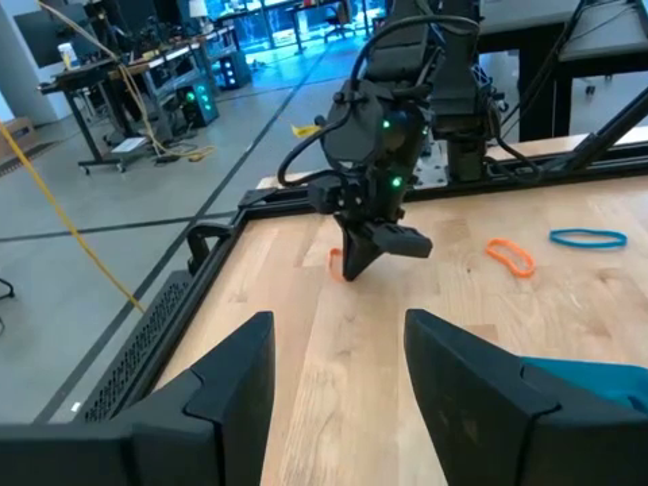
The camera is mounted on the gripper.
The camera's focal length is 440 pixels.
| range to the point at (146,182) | 359 centimetres |
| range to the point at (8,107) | 547 centimetres |
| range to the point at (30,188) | 411 centimetres |
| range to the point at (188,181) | 339 centimetres |
